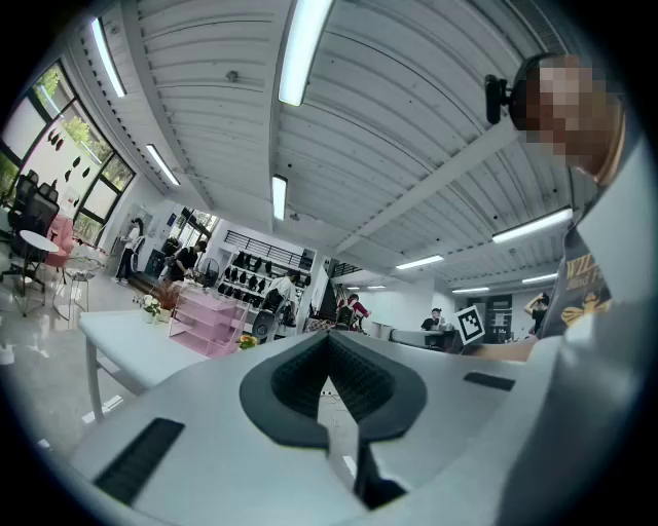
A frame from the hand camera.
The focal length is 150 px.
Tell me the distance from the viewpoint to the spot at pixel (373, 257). 449.1 cm
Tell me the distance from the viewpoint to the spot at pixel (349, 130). 134.6 cm
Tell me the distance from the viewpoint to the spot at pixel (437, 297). 436.7 cm
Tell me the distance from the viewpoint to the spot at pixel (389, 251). 375.3 cm
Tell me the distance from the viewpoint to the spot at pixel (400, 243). 328.6 cm
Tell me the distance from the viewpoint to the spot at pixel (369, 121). 119.3 cm
